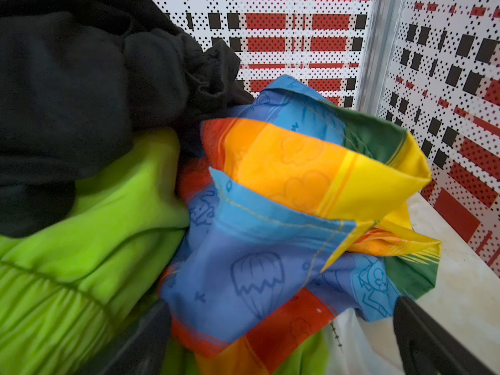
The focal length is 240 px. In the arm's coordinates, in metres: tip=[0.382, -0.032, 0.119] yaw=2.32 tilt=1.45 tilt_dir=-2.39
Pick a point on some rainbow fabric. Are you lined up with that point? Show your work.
Rainbow fabric: at (272, 209)
Going straight down, the gripper lands at: (280, 370)
Offset right in the picture ≈ -0.003 m
Offset up in the picture ≈ 0.013 m
Picture right, in the arm's axes = (cos(yaw), sin(yaw)) = (cos(2.32), sin(2.32)) = (-0.681, 0.732)
Picture up, in the arm's axes = (-sin(yaw), cos(yaw)) = (-0.732, -0.681)
Move = offset right × picture right + offset up × picture up = -0.003 × (-0.681, 0.732) + 0.013 × (-0.732, -0.681) = (-0.007, -0.011) m
New position = tip + move = (0.382, -0.032) + (-0.007, -0.011) = (0.375, -0.043) m
Distance to move = √((-0.007)² + (-0.011)²) = 0.013 m
Lined up (within 0.02 m)? 0.013 < 0.02, so yes
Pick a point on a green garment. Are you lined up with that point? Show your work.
Green garment: at (49, 283)
Going straight down, the gripper lands at: (280, 370)
Offset right in the picture ≈ -0.078 m
Offset up in the picture ≈ -0.003 m
Picture right, in the arm's axes = (cos(yaw), sin(yaw)) = (cos(2.32), sin(2.32)) = (-0.681, 0.732)
Picture up, in the arm's axes = (-sin(yaw), cos(yaw)) = (-0.732, -0.681)
Move = offset right × picture right + offset up × picture up = -0.078 × (-0.681, 0.732) + (-0.003) × (-0.732, -0.681) = (0.055, -0.055) m
New position = tip + move = (0.382, -0.032) + (0.055, -0.055) = (0.437, -0.087) m
Distance to move = √(0.055² + (-0.055)²) = 0.078 m
Lined up (within 0.02 m)? 0.078 ≥ 0.02, so no
